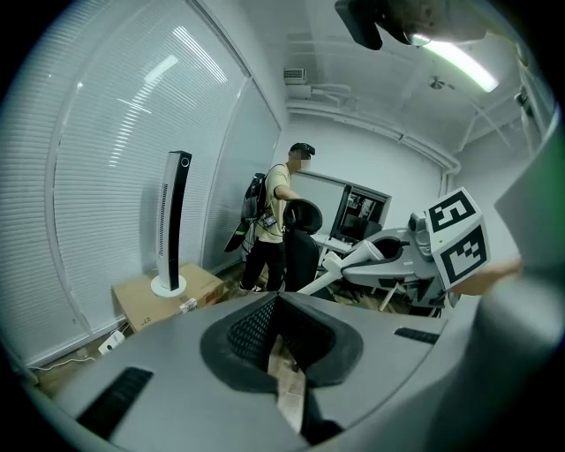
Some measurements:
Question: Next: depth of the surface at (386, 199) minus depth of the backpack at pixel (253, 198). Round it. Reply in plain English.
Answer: Approximately 1.0 m.

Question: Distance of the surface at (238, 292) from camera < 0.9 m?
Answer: no

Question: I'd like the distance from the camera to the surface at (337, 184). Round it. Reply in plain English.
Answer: Around 2.4 m.

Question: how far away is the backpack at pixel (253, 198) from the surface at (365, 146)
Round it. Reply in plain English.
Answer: Looks like 2.4 m.

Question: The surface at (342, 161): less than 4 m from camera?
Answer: yes

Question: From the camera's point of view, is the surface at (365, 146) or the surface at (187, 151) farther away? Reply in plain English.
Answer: The surface at (365, 146), I'd say.

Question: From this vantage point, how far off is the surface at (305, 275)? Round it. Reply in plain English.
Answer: 0.6 m.

